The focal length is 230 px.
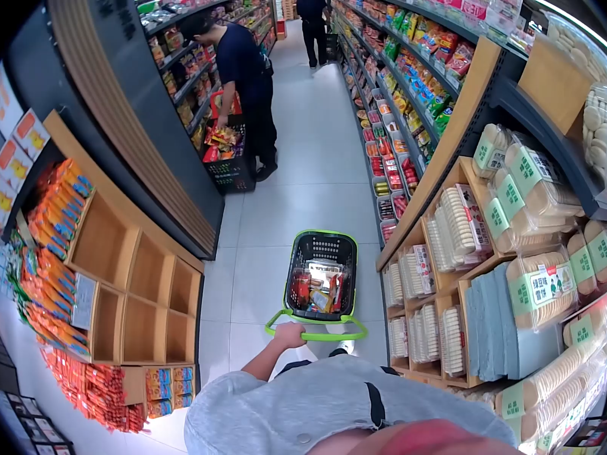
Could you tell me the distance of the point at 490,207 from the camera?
44.4 centimetres

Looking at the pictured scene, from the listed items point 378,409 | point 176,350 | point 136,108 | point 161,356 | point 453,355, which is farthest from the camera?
point 176,350

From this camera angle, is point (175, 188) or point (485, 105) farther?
point (175, 188)

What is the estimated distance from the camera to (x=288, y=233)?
188.6 cm

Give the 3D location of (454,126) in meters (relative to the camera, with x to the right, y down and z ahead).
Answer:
(0.443, -0.307, 0.540)

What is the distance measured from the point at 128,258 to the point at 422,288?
136.6cm

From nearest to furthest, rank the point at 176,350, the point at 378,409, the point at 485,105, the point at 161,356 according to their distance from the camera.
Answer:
the point at 378,409 → the point at 485,105 → the point at 161,356 → the point at 176,350

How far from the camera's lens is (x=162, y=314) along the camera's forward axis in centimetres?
108.5

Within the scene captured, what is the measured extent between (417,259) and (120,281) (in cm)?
138.7

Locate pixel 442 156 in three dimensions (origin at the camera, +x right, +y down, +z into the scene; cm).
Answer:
(45.8, -24.2, 65.1)

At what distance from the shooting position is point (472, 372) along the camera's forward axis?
43.1cm

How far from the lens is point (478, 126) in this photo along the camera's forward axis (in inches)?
19.02

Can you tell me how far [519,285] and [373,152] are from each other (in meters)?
1.667

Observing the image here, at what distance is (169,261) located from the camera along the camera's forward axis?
1252mm

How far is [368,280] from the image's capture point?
1526 millimetres

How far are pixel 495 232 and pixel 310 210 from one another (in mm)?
1599

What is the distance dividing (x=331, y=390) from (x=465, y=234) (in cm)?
60.9

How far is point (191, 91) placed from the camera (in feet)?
4.534

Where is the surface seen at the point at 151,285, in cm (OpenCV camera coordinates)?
(-94.4, 34.6, 118.6)

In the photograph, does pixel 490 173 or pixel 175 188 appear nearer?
pixel 490 173

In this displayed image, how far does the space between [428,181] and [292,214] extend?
132.4cm

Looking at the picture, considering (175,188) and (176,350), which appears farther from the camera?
(176,350)

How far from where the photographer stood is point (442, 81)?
66.6 cm
